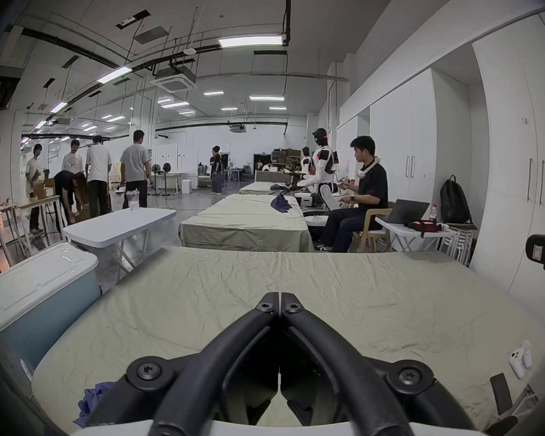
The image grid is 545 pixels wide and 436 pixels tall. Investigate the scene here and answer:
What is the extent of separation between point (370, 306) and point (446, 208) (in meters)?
1.528

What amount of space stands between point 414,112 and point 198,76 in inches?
269.28

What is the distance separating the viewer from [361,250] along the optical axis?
1.618 metres

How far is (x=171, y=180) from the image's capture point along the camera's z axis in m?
6.362

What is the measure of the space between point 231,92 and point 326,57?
13.311 feet

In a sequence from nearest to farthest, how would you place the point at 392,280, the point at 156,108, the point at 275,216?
the point at 392,280, the point at 275,216, the point at 156,108

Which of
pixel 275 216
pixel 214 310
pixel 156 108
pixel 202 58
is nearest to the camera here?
pixel 214 310

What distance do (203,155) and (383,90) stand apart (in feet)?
22.404

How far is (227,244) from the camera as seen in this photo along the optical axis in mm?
1579

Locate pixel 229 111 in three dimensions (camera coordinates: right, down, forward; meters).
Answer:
(-1.893, -4.596, 7.295)

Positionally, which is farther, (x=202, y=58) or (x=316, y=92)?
(x=316, y=92)

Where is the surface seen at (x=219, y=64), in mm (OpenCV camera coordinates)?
(-1989, -5447, 5181)

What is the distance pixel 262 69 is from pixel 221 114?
2.765 m

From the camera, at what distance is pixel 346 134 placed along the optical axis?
435.1 cm

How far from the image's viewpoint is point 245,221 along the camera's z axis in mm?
1727

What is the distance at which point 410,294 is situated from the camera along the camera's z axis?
0.664m

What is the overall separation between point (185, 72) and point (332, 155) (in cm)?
423.8

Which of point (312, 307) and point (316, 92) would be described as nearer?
point (312, 307)

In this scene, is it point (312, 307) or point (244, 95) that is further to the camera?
point (244, 95)

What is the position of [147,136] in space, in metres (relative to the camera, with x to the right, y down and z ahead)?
(-5.378, -3.375, 6.515)

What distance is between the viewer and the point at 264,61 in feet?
17.158

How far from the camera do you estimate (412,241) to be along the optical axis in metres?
1.392

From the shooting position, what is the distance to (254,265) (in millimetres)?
962
